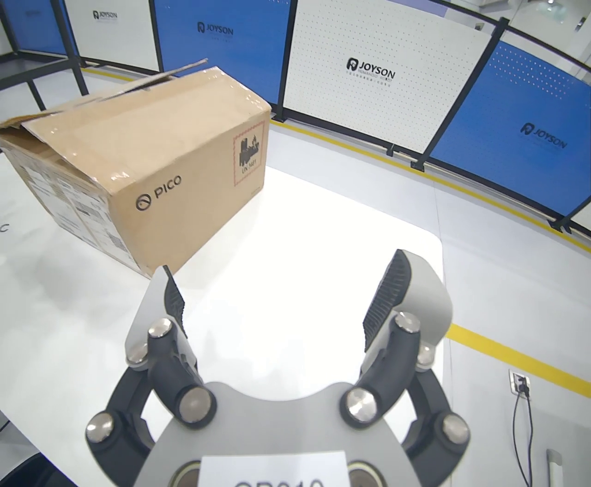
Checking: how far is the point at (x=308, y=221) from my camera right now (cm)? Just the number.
43.9
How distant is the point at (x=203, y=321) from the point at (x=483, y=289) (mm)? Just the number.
1610
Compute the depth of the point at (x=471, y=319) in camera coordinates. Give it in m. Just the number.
1.120
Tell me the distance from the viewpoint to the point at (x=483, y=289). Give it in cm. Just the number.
126.1
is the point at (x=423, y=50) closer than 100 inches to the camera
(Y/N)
Y
